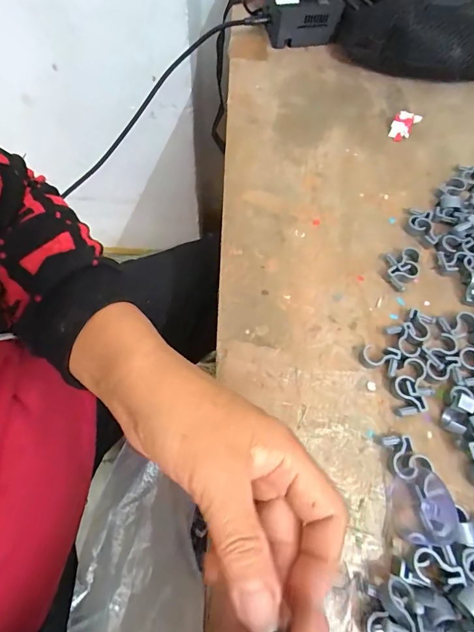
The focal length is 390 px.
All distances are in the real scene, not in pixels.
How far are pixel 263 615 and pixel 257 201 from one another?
10.95 inches

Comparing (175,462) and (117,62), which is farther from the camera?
(117,62)

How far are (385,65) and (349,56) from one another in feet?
0.139

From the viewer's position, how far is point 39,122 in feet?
1.939

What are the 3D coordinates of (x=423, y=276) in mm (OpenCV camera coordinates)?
(149, -34, 318)

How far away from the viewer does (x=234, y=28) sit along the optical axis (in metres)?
0.427

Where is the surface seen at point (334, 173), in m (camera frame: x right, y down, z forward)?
(0.091, -0.136, 0.354)

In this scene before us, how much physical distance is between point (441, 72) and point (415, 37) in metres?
0.054

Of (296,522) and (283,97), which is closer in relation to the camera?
(296,522)

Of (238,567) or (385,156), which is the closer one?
(238,567)

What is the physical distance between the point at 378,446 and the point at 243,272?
152mm

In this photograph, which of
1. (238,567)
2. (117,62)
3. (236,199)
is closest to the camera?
(238,567)

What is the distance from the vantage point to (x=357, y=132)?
373 millimetres

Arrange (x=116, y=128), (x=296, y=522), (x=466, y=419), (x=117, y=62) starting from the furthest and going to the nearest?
(x=116, y=128) > (x=117, y=62) > (x=466, y=419) > (x=296, y=522)

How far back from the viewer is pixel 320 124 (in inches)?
14.93

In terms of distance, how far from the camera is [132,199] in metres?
0.783

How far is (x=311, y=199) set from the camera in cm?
34.2

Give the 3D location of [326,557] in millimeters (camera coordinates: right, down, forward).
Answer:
(38, 104, 186)

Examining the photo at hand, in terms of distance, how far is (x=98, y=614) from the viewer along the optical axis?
0.342 metres

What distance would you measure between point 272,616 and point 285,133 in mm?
368

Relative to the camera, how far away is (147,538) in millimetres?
351

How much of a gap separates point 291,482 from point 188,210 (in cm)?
72.0

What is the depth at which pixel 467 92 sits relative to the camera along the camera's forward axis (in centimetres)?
41.1
